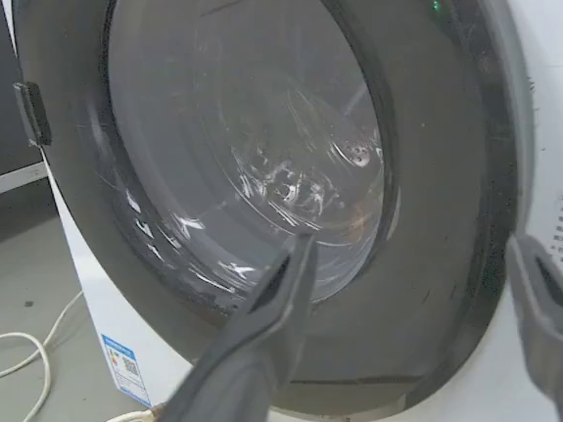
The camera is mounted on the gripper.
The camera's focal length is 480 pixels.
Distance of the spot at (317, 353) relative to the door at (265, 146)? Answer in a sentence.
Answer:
Measured point to point, the door at (265, 146) and the spot at (317, 353) are 0.188 m apart.
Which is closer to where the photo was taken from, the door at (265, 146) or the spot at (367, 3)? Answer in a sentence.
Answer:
The nearer to the camera, of the door at (265, 146) and the spot at (367, 3), is the spot at (367, 3).
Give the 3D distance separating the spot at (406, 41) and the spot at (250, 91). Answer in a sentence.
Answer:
The Euclidean distance from the spot at (406, 41) to the spot at (250, 91) measures 0.208 m.
